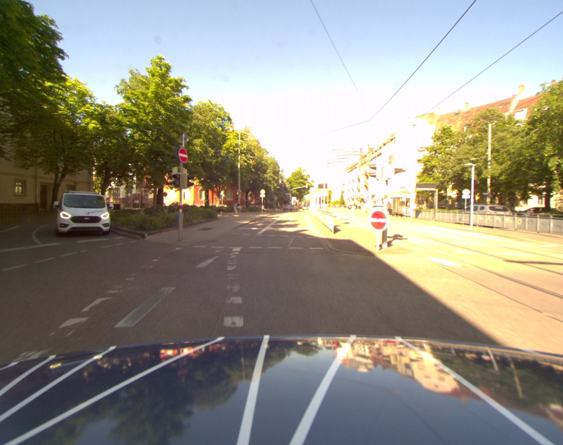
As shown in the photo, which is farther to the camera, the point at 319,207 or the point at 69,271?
the point at 319,207

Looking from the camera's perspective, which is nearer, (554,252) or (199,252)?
(199,252)

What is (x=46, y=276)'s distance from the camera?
18.2 ft

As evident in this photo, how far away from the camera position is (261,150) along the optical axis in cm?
5496

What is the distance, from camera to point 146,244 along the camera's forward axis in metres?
10.1

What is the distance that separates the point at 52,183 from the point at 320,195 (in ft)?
104

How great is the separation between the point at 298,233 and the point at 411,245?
595 centimetres

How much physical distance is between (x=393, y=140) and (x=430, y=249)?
58687 mm

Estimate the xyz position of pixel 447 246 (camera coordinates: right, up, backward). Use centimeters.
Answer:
(685, -96, -1118)

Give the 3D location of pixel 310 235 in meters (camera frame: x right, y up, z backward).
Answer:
(1.52, -0.67, -14.16)

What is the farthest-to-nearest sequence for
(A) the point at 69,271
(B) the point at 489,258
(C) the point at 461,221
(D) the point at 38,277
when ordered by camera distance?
(C) the point at 461,221, (B) the point at 489,258, (A) the point at 69,271, (D) the point at 38,277

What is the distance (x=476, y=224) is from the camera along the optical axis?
17365 mm

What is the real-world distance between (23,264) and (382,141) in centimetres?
8522

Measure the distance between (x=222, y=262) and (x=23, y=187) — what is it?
104 feet

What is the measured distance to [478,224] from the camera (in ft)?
55.8

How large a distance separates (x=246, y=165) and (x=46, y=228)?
23987mm

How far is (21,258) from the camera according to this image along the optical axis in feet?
23.2

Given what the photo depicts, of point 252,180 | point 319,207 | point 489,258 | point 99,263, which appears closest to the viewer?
point 99,263

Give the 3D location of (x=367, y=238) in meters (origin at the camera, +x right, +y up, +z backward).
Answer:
(3.96, -0.73, -12.40)

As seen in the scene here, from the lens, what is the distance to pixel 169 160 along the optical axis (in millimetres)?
15400

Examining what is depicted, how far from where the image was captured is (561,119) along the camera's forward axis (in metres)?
19.0

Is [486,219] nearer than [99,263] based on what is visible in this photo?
No

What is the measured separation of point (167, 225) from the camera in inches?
520
